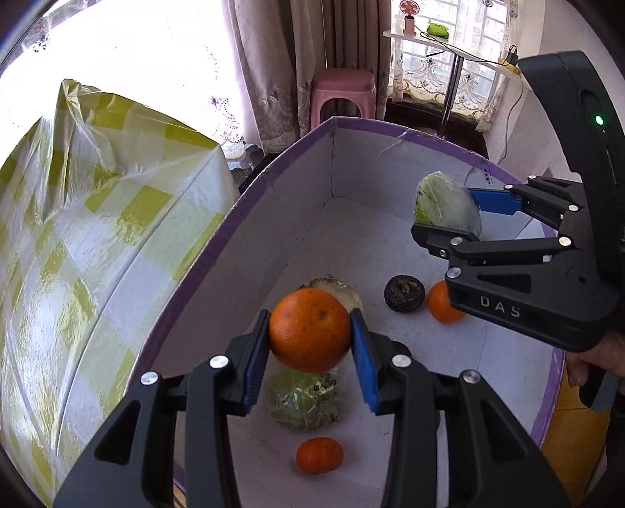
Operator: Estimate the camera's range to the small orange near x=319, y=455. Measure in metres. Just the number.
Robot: 0.136
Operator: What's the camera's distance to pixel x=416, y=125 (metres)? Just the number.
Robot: 1.361
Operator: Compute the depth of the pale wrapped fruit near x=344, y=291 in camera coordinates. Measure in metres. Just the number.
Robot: 0.206
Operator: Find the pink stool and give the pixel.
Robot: x=344, y=96
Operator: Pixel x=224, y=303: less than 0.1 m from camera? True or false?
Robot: False
